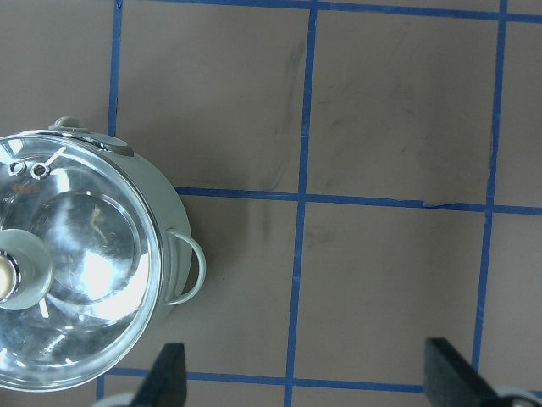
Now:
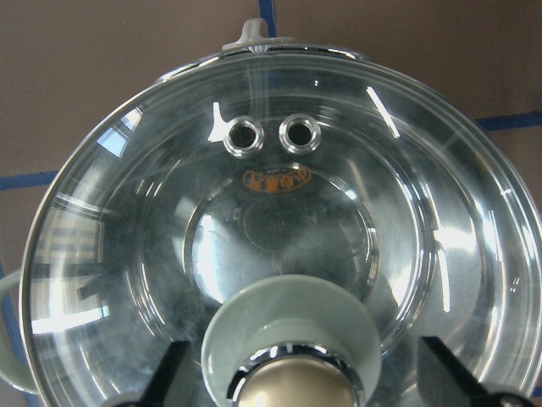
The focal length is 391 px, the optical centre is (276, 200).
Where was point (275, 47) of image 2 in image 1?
[54, 134]
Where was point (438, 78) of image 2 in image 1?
[205, 161]
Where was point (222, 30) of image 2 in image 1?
[84, 114]
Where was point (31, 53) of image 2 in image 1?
out of view
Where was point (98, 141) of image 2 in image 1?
out of view
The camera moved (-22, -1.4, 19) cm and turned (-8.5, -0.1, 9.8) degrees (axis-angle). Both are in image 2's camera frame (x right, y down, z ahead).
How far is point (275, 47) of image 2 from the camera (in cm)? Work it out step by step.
Same point in image 1: (54, 134)
Lens distortion: small
With the camera's turn undone = (54, 134) rotated by (8.5, 0.1, -9.8) degrees = (35, 113)
Disparity in x = 35 − 275 = -240 px
Pixels from centre = 35 − 276 = -241 px
Depth = (focal length × move right − pixels from centre × move ahead) ÷ disparity = (391 × (-22) − (-241) × 19) ÷ (-240) = (-8602 − (-4579)) ÷ (-240) = -4023 ÷ (-240) = 16.8 cm
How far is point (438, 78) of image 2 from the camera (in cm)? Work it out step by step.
Same point in image 1: (205, 161)
Lens distortion: small
With the camera's turn undone = (205, 161) rotated by (8.5, 0.1, -9.8) degrees = (193, 114)
Disparity in x = 193 − 438 = -245 px
Pixels from centre = 193 − 276 = -83 px
Depth = (focal length × move right − pixels from centre × move ahead) ÷ disparity = (391 × (-22) − (-83) × 19) ÷ (-245) = (-8602 − (-1577)) ÷ (-245) = -7025 ÷ (-245) = 28.7 cm
